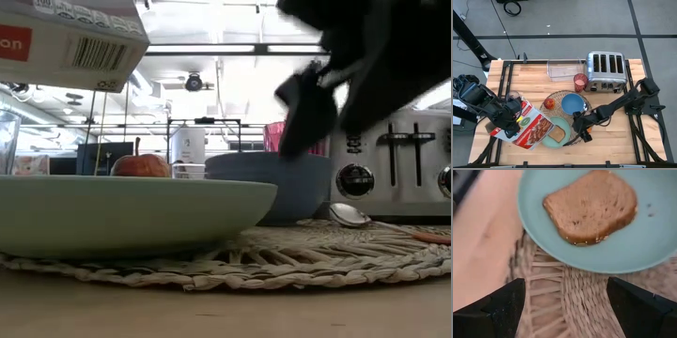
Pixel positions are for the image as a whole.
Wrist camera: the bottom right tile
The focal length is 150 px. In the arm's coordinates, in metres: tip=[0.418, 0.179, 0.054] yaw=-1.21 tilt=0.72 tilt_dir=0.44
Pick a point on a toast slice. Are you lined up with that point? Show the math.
Toast slice: pixel (593, 204)
Where the gripper would land if lowered straight down: (567, 291)
Gap right in the image ≈ 0.032 m
Gap up in the image ≈ 0.097 m
Image right, in the arm's axes = (cos(yaw), sin(yaw)) = (cos(-1.21), sin(-1.21)) = (0.353, -0.936)
Image up, in the arm's axes = (-sin(yaw), cos(yaw)) = (0.936, 0.353)
Move = gap right × image right + gap up × image up = 0.032 × (0.353, -0.936) + 0.097 × (0.936, 0.353) = (0.102, 0.004) m
New position = tip + move = (0.418, 0.179) + (0.102, 0.004) = (0.520, 0.183) m
Length of the move = √(0.102² + 0.004²) = 0.102 m
Lined up (within 0.02 m)? 0.102 ≥ 0.02, so no
